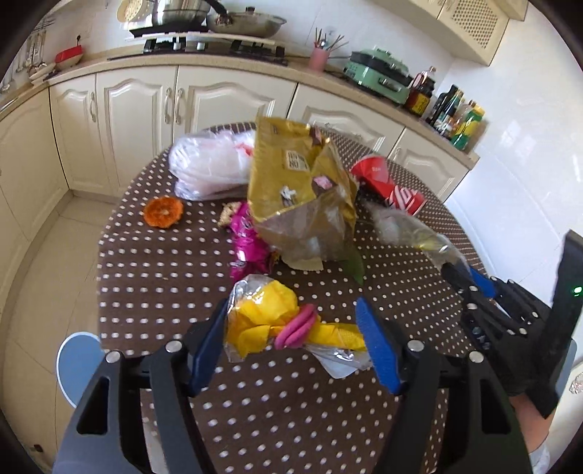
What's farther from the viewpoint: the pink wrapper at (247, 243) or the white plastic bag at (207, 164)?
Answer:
white plastic bag
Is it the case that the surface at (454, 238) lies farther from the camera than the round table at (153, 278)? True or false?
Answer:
True.
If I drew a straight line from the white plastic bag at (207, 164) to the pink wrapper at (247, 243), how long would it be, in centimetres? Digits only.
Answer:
8.6
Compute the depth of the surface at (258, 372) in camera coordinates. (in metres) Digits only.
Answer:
0.127
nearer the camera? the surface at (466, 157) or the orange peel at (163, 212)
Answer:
orange peel at (163, 212)
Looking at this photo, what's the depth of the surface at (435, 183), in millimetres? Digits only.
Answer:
830
